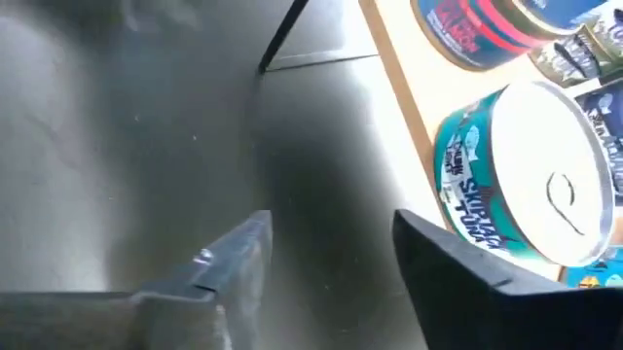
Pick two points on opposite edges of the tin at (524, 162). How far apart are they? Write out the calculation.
Physical size ≈ 8.3 cm
Edges: (524, 83), (524, 258)
Apparent size = 258 - 83 = 175 px
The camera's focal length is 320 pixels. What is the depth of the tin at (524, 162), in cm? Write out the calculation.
Distance from the camera = focal length × physical size / apparent size = 320 × 8.3 / 175 = 15.2 cm
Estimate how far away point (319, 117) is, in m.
0.315
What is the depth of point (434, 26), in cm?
17.2
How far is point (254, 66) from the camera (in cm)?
29.8
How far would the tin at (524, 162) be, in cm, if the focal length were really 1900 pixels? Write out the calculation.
Distance from the camera = focal length × physical size / apparent size = 1900 × 8.3 / 175 = 90.1 cm
